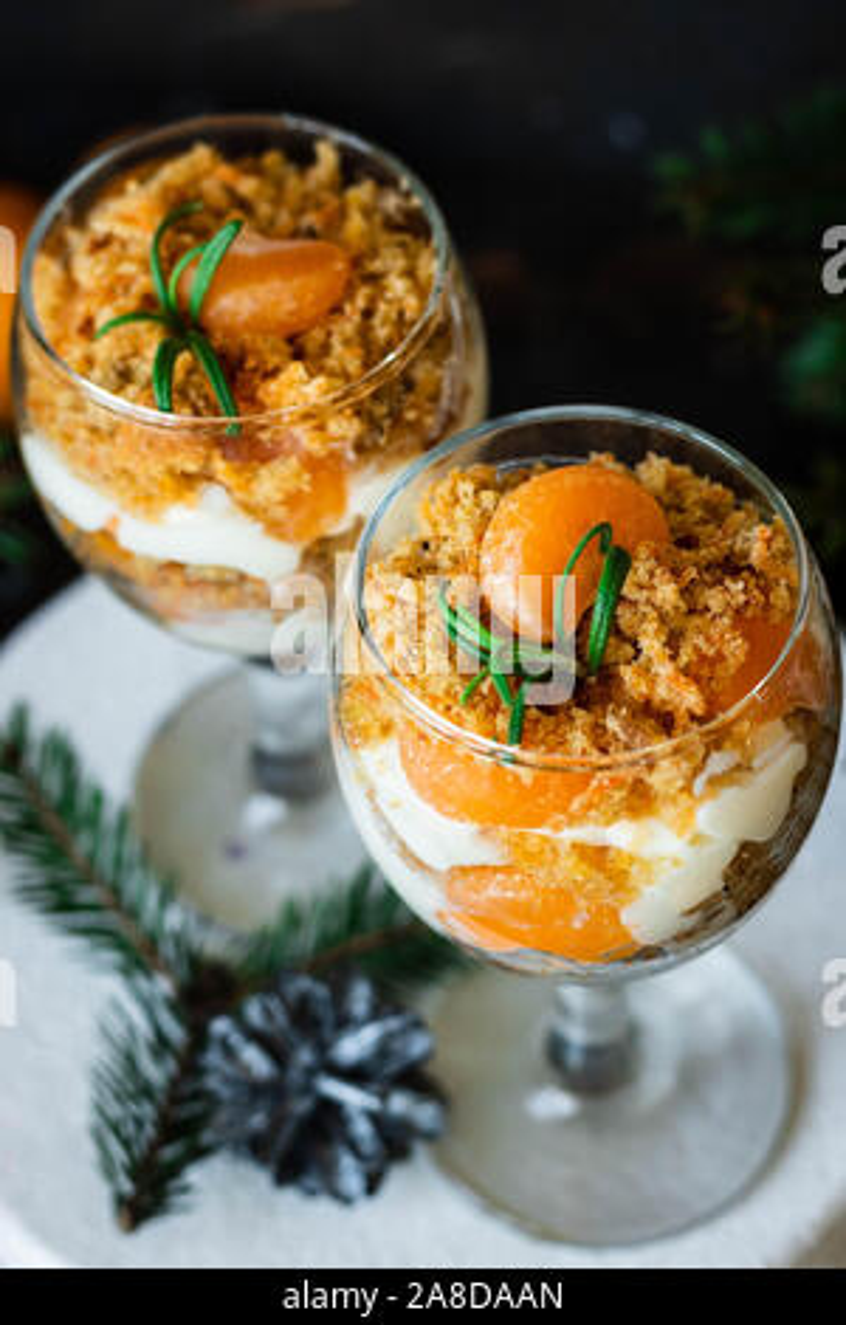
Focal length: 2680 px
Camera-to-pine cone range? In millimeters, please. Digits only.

528

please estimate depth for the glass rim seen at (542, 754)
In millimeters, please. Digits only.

422

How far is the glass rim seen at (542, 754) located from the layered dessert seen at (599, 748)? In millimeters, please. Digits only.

11

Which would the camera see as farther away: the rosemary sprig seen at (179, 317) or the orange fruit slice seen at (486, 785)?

rosemary sprig

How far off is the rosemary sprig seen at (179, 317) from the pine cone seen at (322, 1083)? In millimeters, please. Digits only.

153

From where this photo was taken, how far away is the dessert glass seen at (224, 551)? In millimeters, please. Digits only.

494

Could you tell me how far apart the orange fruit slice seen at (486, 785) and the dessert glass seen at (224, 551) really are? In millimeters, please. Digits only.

91

